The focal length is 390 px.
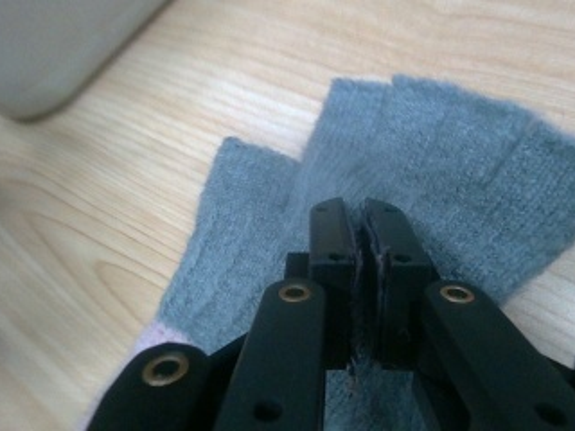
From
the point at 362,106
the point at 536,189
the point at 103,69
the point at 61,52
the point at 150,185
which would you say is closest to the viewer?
the point at 536,189

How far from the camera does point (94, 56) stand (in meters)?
0.21

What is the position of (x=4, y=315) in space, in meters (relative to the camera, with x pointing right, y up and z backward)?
(-0.112, -0.040, -0.162)

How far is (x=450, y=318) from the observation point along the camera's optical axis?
2.46 inches

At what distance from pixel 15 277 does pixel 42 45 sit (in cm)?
10.5

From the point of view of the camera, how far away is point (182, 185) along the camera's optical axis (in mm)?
170

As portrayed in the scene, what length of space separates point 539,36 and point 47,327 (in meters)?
0.23

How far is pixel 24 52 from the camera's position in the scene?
0.597 ft

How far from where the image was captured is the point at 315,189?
109 millimetres

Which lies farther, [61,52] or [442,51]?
[61,52]

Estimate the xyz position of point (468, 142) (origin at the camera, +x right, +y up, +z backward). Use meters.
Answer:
(0.051, 0.020, -0.106)

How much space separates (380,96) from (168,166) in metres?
0.10

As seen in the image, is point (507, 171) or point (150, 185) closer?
point (507, 171)

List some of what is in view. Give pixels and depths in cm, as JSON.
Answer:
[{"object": "fingerless knit glove", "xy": [473, 169], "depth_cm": 10.1}, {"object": "grey plastic bin", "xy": [15, 54], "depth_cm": 18.0}]

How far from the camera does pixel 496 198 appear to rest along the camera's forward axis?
0.10 m

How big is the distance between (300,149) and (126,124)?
9.1cm

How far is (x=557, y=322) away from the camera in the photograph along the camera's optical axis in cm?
11.2

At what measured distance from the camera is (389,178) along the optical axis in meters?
0.11
